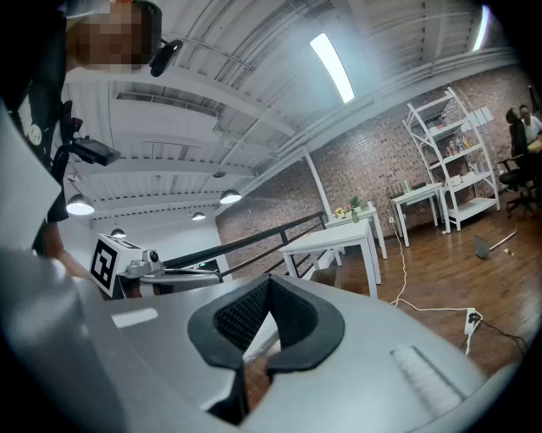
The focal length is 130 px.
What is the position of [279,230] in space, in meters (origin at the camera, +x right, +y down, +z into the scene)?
(0.088, 0.223, 1.548)

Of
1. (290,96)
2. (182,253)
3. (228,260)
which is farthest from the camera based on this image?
(228,260)

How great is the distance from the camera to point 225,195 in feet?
8.37

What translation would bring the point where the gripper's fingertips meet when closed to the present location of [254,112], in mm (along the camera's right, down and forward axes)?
(-256, -1493, 1451)

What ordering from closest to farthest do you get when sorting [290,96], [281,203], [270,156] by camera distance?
[290,96] → [270,156] → [281,203]

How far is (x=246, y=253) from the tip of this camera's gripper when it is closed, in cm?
521.0

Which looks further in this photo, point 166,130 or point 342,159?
point 342,159

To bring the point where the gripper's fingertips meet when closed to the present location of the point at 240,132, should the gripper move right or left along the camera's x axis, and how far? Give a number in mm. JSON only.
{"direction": "left", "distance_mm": 606}

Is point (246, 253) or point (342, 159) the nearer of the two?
point (342, 159)

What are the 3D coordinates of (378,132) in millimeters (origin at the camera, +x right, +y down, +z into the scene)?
(1892, -1439, 1666)

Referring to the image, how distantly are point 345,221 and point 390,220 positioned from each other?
107.6 centimetres

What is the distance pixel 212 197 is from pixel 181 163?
2279mm

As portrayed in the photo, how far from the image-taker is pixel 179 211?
4.61 metres

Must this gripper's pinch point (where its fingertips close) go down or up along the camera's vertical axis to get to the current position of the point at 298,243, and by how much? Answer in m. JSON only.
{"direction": "down", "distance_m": 0.259}

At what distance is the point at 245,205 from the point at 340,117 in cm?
370.4

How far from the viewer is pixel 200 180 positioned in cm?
334.3

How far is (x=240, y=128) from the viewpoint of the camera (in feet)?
6.66

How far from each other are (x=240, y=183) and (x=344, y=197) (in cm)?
340.4

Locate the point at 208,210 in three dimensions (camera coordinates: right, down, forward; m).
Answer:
(-3.018, -0.102, 5.641)

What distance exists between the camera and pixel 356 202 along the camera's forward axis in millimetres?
1680

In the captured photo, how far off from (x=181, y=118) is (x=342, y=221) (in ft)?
8.28

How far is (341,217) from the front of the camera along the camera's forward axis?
6.275 ft

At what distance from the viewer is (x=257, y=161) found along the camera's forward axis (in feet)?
11.09

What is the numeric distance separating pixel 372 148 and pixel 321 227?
189.7cm

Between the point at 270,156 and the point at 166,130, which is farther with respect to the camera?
the point at 270,156

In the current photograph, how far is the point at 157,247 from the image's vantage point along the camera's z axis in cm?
368.6

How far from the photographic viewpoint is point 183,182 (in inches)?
119.84
